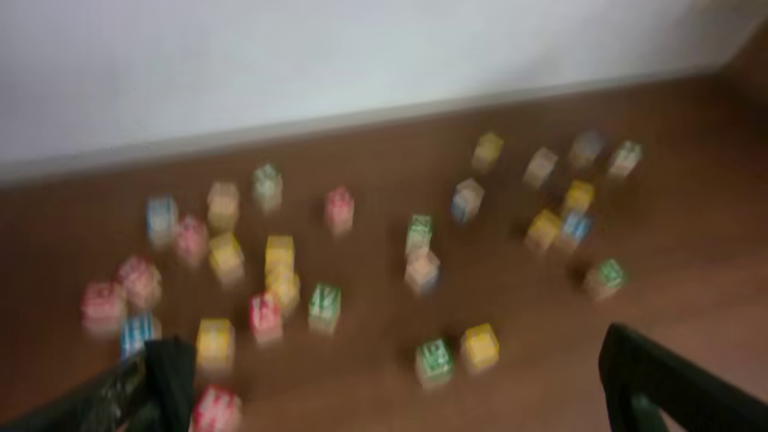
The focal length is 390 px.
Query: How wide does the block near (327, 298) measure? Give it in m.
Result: 0.039 meters
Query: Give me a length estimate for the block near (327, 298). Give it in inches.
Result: 2.2 inches
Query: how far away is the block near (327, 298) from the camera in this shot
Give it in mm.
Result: 471 millimeters
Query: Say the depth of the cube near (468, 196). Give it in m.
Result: 0.563 meters
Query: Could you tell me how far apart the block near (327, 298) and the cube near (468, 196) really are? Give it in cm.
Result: 24.7 centimeters
